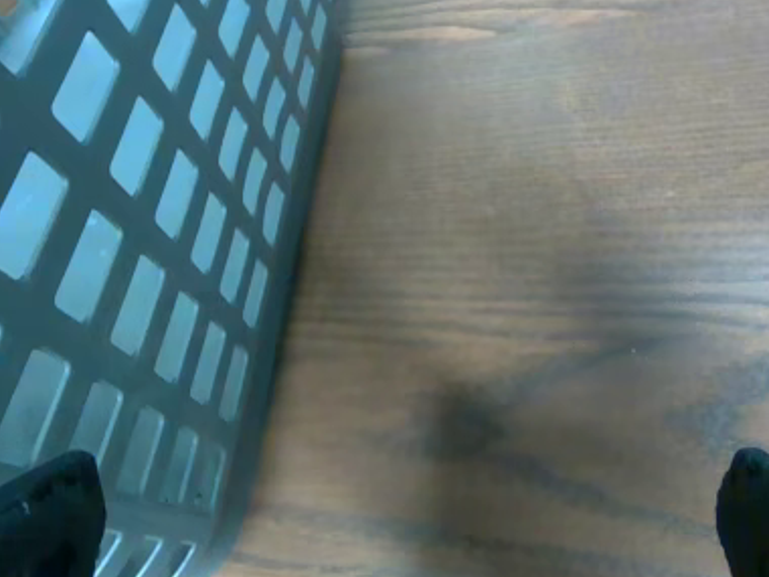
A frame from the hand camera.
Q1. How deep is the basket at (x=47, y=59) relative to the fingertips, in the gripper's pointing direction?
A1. 0.069 metres

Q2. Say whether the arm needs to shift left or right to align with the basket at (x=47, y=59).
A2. Left

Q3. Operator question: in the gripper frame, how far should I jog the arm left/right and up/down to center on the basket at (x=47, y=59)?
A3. Left by 0.075 metres, up by 0.048 metres

